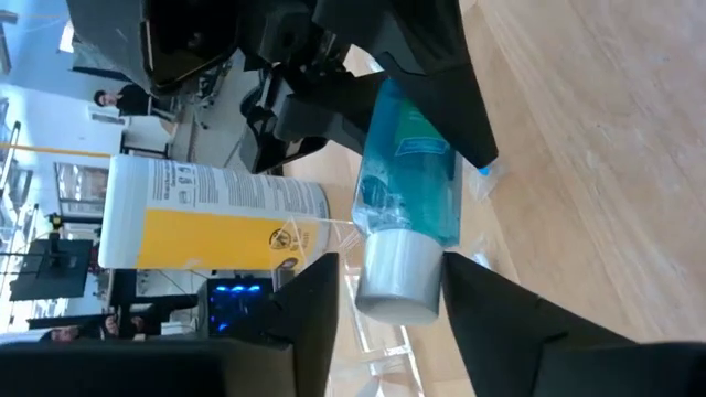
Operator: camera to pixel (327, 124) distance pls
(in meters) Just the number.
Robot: 0.154
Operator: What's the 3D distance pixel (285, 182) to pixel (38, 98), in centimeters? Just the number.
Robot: 577.4
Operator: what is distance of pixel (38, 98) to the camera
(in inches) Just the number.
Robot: 174.9
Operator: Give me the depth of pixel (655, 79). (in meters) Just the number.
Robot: 0.170
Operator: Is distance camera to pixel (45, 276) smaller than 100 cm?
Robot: nope
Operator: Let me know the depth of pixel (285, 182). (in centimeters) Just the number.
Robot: 39.8
